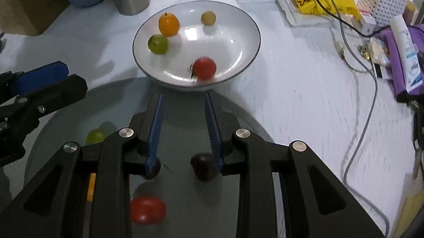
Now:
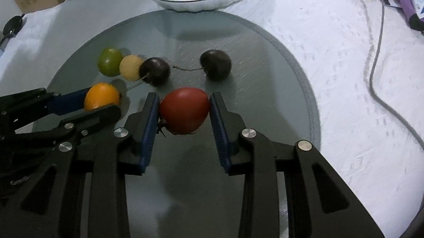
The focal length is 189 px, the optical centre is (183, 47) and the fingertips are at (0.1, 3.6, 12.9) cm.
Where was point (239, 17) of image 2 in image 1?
[231, 102]
